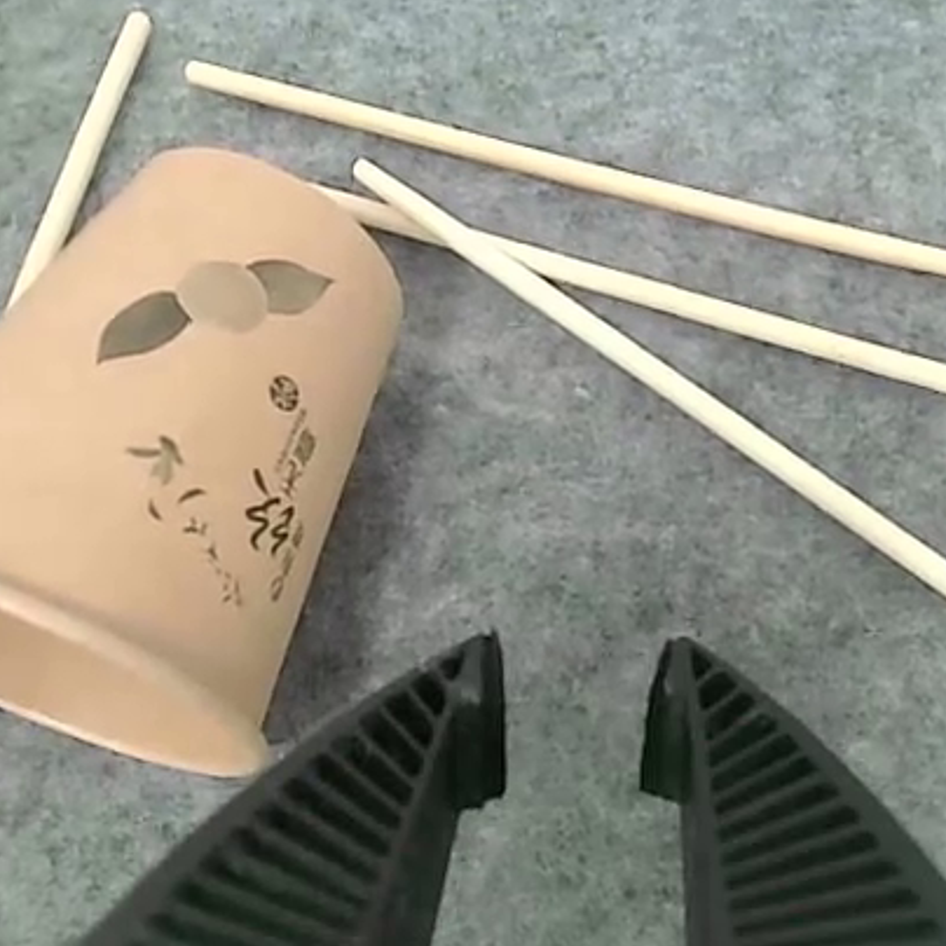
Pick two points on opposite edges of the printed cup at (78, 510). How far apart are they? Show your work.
Real size ≈ 9.7 cm
Edges: (16, 712), (190, 151)
Size in pixels = √((190 − 16)² + (712 − 151)²) = 587 px
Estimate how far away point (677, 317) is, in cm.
22.3
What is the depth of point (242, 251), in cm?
16.8
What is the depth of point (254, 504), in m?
0.16
